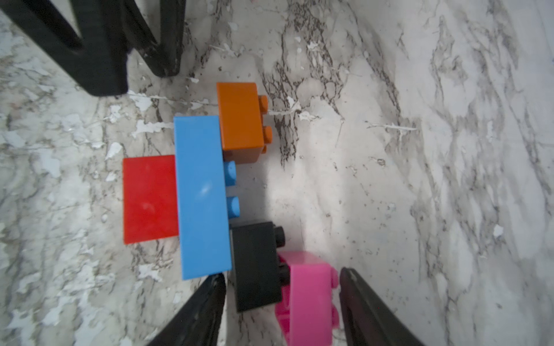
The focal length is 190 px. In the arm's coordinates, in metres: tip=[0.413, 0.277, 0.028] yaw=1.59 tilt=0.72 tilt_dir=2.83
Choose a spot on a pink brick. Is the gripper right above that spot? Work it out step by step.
Pink brick: pixel (308, 293)
Spot straight below the gripper: (279, 282)
Offset right in the image ≈ 0.007 m
Offset up in the image ≈ 0.001 m
Image right, in the arm's axes = (cos(yaw), sin(yaw)) = (cos(1.59), sin(1.59)) = (-0.019, 1.000)
Image up, in the arm's axes = (-sin(yaw), cos(yaw)) = (-1.000, -0.019)
Move = offset right × image right + offset up × image up = 0.007 × (-0.019, 1.000) + 0.001 × (-1.000, -0.019) = (-0.001, 0.007) m
Target = tip + move = (0.413, 0.277) + (-0.001, 0.007) = (0.412, 0.284) m
Length of the move = √((-0.001)² + 0.007²) = 0.007 m
Lined up (within 0.02 m)? 0.007 < 0.02, so yes
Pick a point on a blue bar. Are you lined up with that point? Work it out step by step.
Blue bar: pixel (200, 194)
Spot straight below the gripper: (279, 282)
Offset right in the image ≈ -0.038 m
Offset up in the image ≈ 0.038 m
Image right, in the arm's axes = (cos(yaw), sin(yaw)) = (cos(1.59), sin(1.59)) = (-0.019, 1.000)
Image up, in the arm's axes = (-sin(yaw), cos(yaw)) = (-1.000, -0.019)
Move = offset right × image right + offset up × image up = -0.038 × (-0.019, 1.000) + 0.038 × (-1.000, -0.019) = (-0.037, -0.039) m
Target = tip + move = (0.413, 0.277) + (-0.037, -0.039) = (0.376, 0.238) m
Length of the move = √((-0.037)² + (-0.039)²) = 0.054 m
Lined up (within 0.02 m)? 0.054 ≥ 0.02, so no
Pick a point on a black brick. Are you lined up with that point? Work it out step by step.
Black brick: pixel (255, 263)
Spot straight below the gripper: (279, 282)
Offset right in the image ≈ -0.015 m
Offset up in the image ≈ 0.012 m
Image right, in the arm's axes = (cos(yaw), sin(yaw)) = (cos(1.59), sin(1.59)) = (-0.019, 1.000)
Image up, in the arm's axes = (-sin(yaw), cos(yaw)) = (-1.000, -0.019)
Move = offset right × image right + offset up × image up = -0.015 × (-0.019, 1.000) + 0.012 × (-1.000, -0.019) = (-0.012, -0.015) m
Target = tip + move = (0.413, 0.277) + (-0.012, -0.015) = (0.401, 0.262) m
Length of the move = √((-0.012)² + (-0.015)²) = 0.019 m
Lined up (within 0.02 m)? 0.019 < 0.02, so yes
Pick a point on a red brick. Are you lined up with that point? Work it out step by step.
Red brick: pixel (149, 198)
Spot straight below the gripper: (279, 282)
Offset right in the image ≈ -0.057 m
Offset up in the image ≈ 0.036 m
Image right, in the arm's axes = (cos(yaw), sin(yaw)) = (cos(1.59), sin(1.59)) = (-0.019, 1.000)
Image up, in the arm's axes = (-sin(yaw), cos(yaw)) = (-1.000, -0.019)
Move = offset right × image right + offset up × image up = -0.057 × (-0.019, 1.000) + 0.036 × (-1.000, -0.019) = (-0.035, -0.058) m
Target = tip + move = (0.413, 0.277) + (-0.035, -0.058) = (0.378, 0.219) m
Length of the move = √((-0.035)² + (-0.058)²) = 0.068 m
Lined up (within 0.02 m)? 0.068 ≥ 0.02, so no
